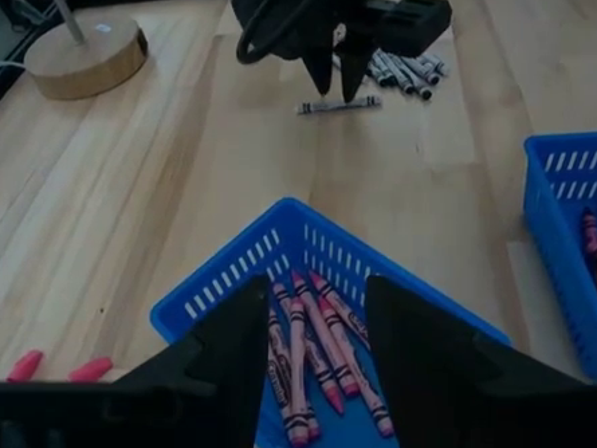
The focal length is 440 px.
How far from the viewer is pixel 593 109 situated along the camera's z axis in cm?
37.6

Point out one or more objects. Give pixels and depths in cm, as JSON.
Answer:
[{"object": "tilted blue tray", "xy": [242, 267], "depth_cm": 26.9}]

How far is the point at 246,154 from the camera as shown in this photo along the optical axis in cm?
39.2

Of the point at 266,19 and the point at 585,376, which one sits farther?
the point at 266,19

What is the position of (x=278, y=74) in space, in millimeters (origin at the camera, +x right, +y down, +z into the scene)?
(-22, -161, 466)

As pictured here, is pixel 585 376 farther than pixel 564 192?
No

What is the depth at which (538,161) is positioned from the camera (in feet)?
0.895

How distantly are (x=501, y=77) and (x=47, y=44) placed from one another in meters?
0.505

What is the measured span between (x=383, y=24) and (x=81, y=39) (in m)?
0.373

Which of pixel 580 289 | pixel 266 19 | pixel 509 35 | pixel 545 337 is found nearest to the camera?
pixel 580 289

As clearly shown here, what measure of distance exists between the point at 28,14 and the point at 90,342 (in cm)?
52.2

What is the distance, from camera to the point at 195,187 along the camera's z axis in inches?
14.71

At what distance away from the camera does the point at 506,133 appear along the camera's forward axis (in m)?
0.370

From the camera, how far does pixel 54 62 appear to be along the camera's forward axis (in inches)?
18.83

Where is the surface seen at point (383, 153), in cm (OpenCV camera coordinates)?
(7.1, -6.0, 37.2)

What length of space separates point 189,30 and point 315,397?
485mm

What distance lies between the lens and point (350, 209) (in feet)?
1.111

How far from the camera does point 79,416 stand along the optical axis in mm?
33
